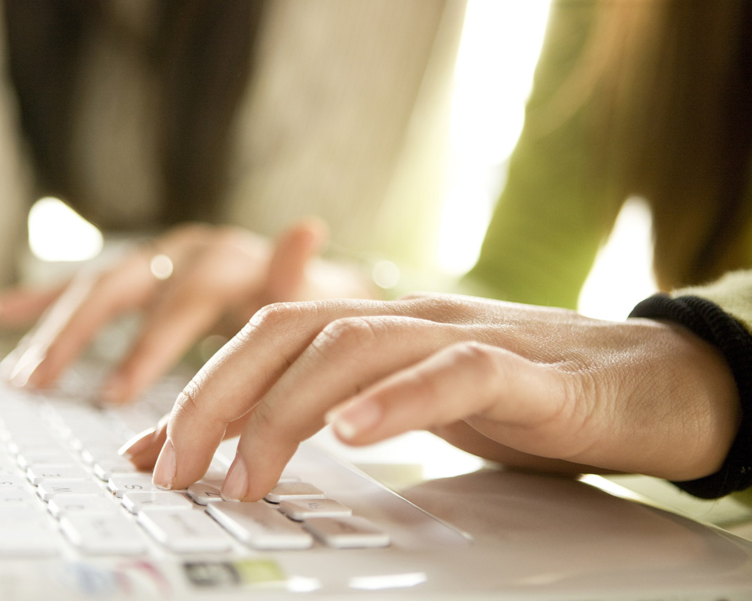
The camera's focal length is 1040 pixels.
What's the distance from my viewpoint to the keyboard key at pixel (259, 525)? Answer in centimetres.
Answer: About 20.4 cm.
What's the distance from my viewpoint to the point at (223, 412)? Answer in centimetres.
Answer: About 23.3 cm.
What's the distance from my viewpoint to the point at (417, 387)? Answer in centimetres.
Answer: About 20.4 cm.
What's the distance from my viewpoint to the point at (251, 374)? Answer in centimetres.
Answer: About 23.5 cm.
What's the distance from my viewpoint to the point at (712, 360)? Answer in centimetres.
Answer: About 25.6 cm.
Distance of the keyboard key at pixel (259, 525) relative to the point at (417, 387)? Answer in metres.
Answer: The distance is about 0.041 m.
